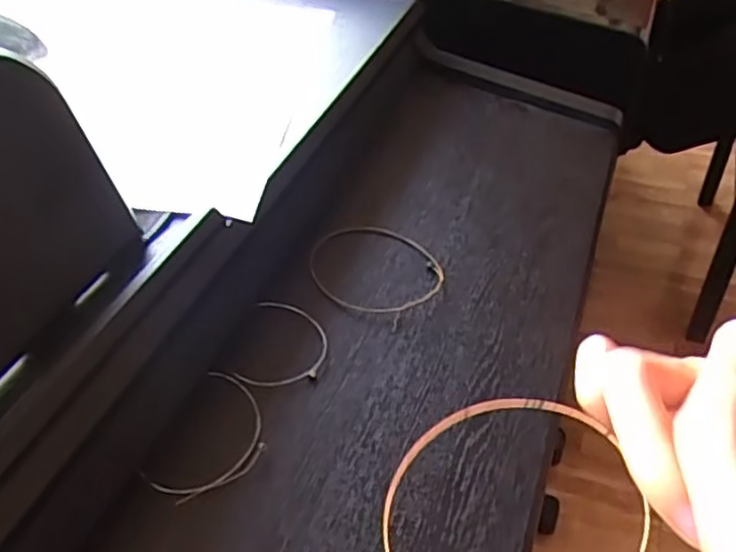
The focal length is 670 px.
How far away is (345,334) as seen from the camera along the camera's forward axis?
0.420 m

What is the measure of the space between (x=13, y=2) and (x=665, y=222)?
151.5cm

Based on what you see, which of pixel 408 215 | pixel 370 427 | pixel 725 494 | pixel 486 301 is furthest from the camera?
pixel 408 215

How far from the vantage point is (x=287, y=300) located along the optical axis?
0.429 meters

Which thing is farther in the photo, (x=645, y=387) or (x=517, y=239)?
(x=517, y=239)

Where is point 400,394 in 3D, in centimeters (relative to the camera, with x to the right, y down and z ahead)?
(1.9, 6.9, 39.4)

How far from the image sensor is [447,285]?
0.461 metres

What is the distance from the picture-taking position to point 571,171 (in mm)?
564

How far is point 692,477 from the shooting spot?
0.576 feet

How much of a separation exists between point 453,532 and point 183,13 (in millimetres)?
1026

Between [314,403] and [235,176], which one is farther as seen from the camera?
[235,176]

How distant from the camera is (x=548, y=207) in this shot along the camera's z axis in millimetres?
522

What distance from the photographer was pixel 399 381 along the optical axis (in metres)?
0.400

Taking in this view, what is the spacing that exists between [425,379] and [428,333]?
35 mm

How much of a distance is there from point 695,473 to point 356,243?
1.070 ft

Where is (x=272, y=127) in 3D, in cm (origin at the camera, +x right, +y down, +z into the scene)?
(-12.1, -18.9, 86.0)

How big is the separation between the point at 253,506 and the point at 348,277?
168 mm

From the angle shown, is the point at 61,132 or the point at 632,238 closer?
the point at 61,132

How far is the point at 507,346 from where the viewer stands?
0.429 m

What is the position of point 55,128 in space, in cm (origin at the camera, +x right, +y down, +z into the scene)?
(-16.4, -7.7, 35.7)

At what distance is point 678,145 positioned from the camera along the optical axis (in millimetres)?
1144

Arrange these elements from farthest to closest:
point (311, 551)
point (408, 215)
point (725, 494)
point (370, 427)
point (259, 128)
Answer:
point (259, 128)
point (408, 215)
point (370, 427)
point (311, 551)
point (725, 494)
